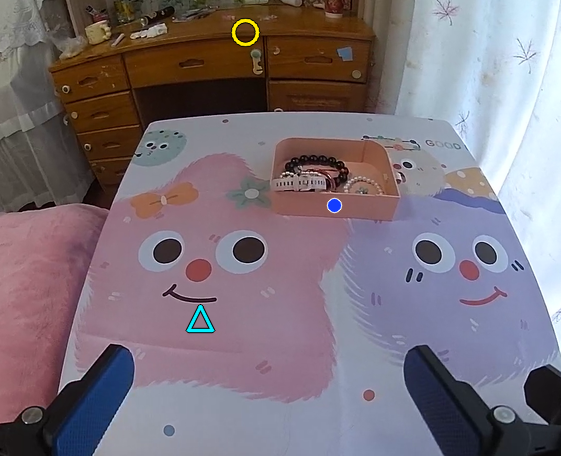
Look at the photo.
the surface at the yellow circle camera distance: 884 mm
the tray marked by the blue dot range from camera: 440 mm
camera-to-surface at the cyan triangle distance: 363 mm
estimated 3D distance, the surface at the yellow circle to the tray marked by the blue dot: 761 mm
